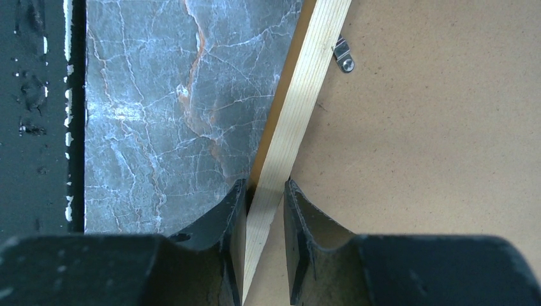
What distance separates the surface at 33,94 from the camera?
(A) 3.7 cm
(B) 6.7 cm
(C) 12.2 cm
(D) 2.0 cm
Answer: (C) 12.2 cm
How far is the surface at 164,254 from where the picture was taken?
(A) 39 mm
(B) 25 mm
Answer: (A) 39 mm
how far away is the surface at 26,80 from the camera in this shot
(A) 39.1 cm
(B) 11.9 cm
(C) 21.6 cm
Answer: (B) 11.9 cm
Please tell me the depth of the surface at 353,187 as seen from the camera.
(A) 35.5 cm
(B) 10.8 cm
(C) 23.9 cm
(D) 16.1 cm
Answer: (D) 16.1 cm
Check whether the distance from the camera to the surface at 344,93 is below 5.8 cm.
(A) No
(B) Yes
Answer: (A) No
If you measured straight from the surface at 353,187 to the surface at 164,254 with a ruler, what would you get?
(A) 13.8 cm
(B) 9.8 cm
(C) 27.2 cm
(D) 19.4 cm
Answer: (A) 13.8 cm
